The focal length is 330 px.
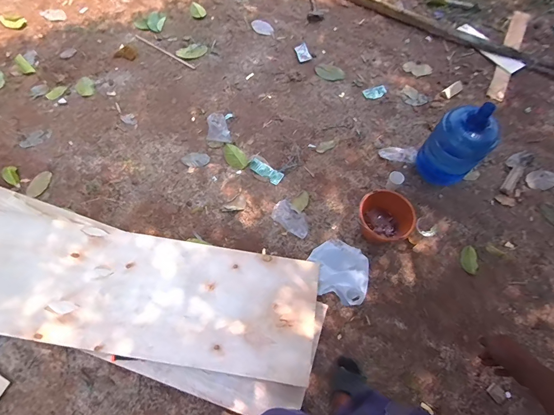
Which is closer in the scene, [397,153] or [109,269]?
[109,269]

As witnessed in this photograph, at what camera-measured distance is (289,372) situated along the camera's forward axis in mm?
1247

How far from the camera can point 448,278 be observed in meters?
1.531

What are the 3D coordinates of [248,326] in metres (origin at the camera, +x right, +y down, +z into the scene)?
(-0.113, 0.471, 1.321)

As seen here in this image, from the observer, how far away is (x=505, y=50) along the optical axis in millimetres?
2186

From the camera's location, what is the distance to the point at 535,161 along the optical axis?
182.3 cm

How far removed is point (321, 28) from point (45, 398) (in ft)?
7.725

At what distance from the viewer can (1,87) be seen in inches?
70.68

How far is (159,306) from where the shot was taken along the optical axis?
1.324 m

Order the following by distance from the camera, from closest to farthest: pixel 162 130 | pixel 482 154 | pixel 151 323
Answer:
1. pixel 151 323
2. pixel 482 154
3. pixel 162 130

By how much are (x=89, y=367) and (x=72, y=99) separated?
1.376 m

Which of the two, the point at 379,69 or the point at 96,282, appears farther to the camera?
the point at 379,69

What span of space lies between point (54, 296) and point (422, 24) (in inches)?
102.58

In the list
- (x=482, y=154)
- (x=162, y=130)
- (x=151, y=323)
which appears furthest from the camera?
(x=162, y=130)

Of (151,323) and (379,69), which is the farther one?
(379,69)

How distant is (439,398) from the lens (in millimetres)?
1306

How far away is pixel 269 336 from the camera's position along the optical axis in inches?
51.51

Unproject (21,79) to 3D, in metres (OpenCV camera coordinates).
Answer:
(-1.421, -0.713, 1.858)

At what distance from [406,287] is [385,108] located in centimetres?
102.5

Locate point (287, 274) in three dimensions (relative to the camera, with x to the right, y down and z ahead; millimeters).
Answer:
(44, 286, 1414)

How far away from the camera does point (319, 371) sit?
132.0cm

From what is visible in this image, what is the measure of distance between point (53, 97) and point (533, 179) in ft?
8.629

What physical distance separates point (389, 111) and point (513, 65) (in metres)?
0.965
